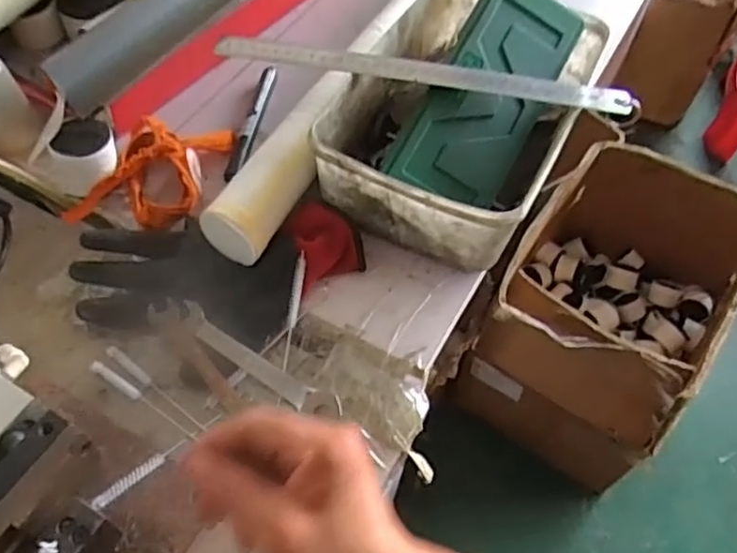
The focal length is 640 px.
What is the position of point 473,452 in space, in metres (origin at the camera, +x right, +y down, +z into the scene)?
(0.195, 0.328, 1.186)

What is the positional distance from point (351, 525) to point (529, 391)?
0.805 metres

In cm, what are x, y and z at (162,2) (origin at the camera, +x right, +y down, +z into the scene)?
(-17.6, -23.3, 55.2)

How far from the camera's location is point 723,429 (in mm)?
1268

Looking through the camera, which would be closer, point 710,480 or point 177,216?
point 177,216

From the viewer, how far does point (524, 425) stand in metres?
1.130

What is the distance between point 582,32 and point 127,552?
1.789 feet

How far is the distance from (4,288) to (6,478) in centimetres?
18.8

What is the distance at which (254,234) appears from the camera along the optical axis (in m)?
0.480

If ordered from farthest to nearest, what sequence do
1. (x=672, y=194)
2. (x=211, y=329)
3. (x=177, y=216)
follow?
(x=672, y=194)
(x=177, y=216)
(x=211, y=329)

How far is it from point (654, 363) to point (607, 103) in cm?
53.0

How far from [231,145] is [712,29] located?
54.54 inches

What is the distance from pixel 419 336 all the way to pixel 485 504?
2.653ft

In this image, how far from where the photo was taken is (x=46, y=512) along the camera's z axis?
0.380 m

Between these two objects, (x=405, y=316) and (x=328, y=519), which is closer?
(x=328, y=519)

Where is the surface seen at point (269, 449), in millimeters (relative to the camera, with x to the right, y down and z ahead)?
(-50, 88, 320)

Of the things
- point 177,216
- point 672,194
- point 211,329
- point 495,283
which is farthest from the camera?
point 672,194

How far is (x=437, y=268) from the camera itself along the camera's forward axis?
50.9cm

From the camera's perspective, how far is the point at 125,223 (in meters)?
0.540

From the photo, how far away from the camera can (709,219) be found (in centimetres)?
115.9

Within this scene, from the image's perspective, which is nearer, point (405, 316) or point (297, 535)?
point (297, 535)

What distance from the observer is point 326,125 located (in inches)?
19.68

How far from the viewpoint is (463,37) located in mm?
543
